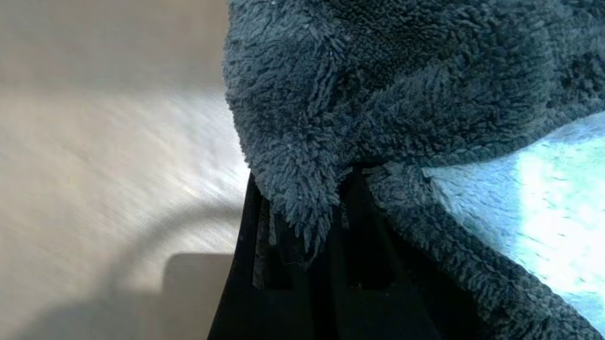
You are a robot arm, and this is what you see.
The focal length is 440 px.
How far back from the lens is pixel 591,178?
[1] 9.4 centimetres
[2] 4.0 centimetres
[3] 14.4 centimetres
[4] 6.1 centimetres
3
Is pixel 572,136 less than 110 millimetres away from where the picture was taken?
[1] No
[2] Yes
1
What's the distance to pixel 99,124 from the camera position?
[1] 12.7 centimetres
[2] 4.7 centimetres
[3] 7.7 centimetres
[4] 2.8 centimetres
1
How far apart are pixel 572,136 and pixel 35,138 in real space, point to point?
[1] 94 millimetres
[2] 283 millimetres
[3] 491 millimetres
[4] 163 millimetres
4
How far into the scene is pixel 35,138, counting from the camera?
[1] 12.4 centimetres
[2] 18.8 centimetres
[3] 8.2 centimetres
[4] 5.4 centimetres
1
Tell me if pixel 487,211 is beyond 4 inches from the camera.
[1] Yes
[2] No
1
